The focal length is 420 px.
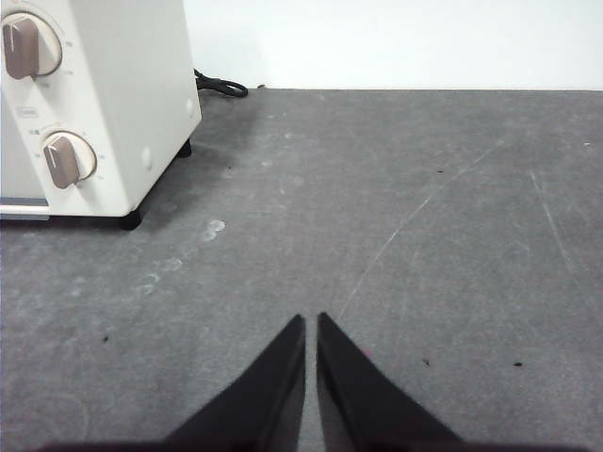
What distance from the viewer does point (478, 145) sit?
505mm

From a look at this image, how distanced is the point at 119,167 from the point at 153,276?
0.271ft

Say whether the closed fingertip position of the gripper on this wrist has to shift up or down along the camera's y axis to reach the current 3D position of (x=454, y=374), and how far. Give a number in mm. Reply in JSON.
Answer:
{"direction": "down", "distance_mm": 56}

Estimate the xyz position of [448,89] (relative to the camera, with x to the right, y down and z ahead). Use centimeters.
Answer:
(22.4, -21.6, 68.3)

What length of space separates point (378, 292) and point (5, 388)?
0.758 ft

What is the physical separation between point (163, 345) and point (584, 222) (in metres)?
0.35

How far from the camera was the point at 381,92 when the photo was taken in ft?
2.22

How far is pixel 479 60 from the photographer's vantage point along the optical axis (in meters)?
0.66

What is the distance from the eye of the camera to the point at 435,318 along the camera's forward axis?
0.912 ft

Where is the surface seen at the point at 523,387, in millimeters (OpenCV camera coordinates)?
(118, 90, 236)

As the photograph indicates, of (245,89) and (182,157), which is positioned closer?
(182,157)

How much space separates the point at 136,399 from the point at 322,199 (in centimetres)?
23.6

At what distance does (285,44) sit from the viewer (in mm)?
653

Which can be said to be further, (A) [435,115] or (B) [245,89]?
(B) [245,89]

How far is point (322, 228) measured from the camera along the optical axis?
14.33 inches

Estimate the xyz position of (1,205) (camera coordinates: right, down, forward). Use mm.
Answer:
(-241, -15, 334)

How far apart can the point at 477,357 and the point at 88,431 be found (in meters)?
0.22

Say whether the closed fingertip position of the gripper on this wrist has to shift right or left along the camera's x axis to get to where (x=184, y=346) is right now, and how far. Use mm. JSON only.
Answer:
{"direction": "left", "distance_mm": 77}

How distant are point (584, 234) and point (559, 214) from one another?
31 mm

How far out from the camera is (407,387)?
0.24 m

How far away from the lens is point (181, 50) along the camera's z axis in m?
0.42

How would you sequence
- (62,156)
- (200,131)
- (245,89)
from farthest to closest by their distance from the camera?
(245,89)
(200,131)
(62,156)

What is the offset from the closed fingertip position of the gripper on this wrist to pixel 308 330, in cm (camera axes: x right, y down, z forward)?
(-0.1, 3.7, 14.7)

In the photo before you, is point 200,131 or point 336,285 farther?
point 200,131

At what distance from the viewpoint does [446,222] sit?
1.213 ft

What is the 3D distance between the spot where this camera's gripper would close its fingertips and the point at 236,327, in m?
0.16

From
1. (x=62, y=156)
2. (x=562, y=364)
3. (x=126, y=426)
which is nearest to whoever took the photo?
(x=126, y=426)
